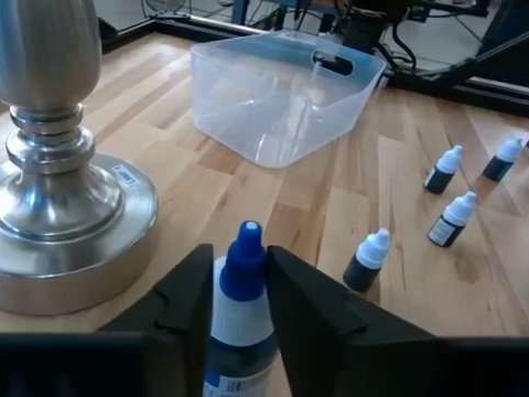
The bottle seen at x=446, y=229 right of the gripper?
Yep

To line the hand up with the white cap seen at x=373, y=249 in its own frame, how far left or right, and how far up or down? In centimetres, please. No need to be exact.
To center the white cap seen at x=373, y=249 on the tool axis, the gripper moves 9 cm to the right and 5 cm down.

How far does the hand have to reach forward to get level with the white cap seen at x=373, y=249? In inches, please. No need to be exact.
The axial distance from the jaws to the white cap seen at x=373, y=249 is 4 in.

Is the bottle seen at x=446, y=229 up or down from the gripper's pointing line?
To aim directly at the bottle seen at x=446, y=229, the end effector must shift, in its own frame, down.

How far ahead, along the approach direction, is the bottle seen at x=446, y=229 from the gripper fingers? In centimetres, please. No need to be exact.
The axial distance from the jaws to the bottle seen at x=446, y=229 is 16 cm.

